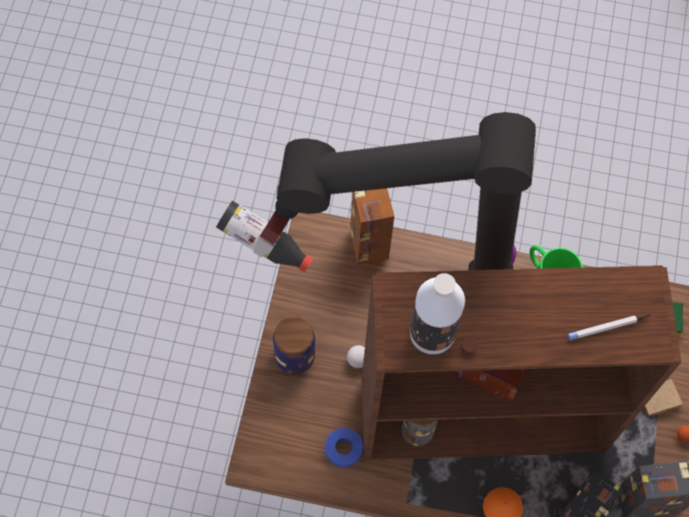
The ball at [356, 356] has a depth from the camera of 2.30 metres.
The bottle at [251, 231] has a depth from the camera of 2.13 metres.
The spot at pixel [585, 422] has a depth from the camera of 2.29 metres.
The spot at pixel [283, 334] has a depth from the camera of 2.23 metres.
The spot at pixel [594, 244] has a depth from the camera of 3.37 metres.
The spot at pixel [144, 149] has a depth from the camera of 3.46 metres.
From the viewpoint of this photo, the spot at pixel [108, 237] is 3.35 metres away.
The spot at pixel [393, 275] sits 1.84 metres from the camera.
